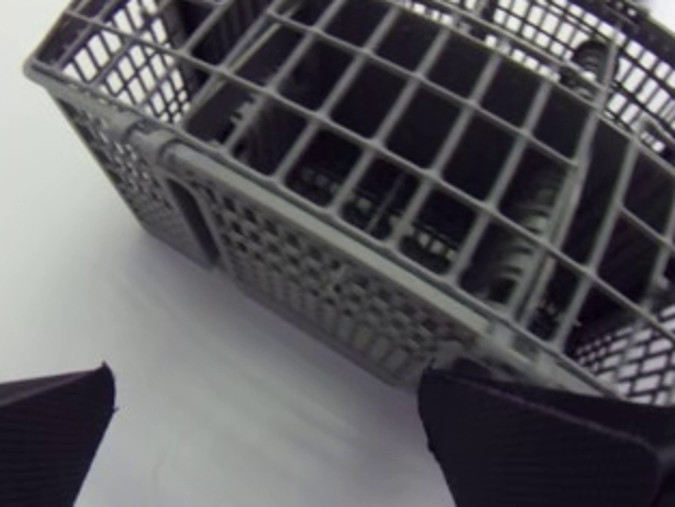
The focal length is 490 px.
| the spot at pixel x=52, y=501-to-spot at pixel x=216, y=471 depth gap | 4.8 in |
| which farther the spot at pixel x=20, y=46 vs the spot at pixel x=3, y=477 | the spot at pixel x=20, y=46 |
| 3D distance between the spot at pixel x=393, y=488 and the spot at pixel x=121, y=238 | 6.9 in |
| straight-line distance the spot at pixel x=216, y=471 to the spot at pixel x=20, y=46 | 12.5 in |
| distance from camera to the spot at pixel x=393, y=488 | 7.6 in |
